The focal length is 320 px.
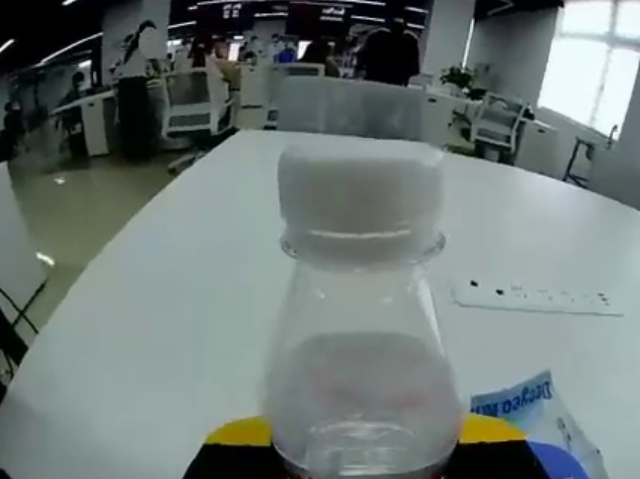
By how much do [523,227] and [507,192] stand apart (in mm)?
162

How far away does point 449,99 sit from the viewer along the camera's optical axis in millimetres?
2654

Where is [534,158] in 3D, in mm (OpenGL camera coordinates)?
(2118, 899, -2622)

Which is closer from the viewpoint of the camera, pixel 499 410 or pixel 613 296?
pixel 499 410

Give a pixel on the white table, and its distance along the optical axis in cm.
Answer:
(223, 295), 30.3 cm

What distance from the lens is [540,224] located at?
48.6 centimetres

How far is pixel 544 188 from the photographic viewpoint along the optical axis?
26.61 inches

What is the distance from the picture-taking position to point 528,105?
256.1 cm

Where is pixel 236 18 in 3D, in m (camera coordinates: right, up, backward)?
(-0.950, 2.313, -2.654)

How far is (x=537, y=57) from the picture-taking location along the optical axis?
315.4 cm

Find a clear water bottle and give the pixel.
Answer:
(358, 371)

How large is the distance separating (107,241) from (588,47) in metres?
4.805

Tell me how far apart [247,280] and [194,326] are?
7.8 centimetres

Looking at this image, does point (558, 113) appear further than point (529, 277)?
Yes

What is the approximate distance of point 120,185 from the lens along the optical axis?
91.51 inches

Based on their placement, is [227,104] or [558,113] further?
[558,113]

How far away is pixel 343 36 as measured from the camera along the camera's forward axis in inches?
103.47

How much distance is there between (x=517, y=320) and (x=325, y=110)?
0.784m

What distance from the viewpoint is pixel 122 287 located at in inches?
11.91
